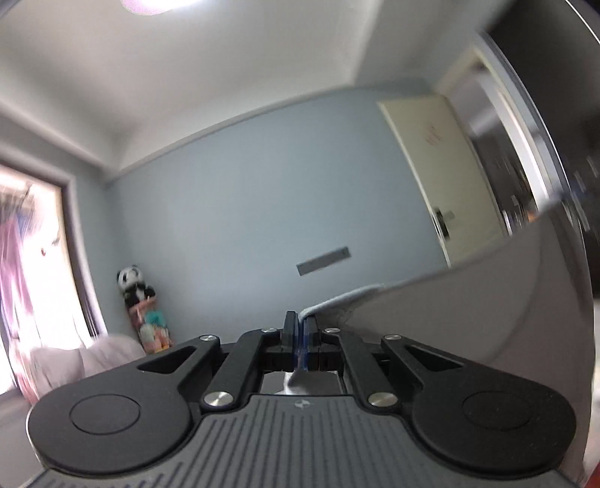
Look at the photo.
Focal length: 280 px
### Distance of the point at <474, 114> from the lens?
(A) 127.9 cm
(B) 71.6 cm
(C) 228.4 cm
C

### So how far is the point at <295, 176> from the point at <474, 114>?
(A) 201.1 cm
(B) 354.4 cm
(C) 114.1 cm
A

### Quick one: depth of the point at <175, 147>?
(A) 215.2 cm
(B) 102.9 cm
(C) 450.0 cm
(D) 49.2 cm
A

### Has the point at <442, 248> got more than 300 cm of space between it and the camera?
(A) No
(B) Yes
A

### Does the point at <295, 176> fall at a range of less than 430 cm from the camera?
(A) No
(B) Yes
B

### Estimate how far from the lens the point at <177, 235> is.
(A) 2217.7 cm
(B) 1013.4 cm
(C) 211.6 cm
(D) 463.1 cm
C

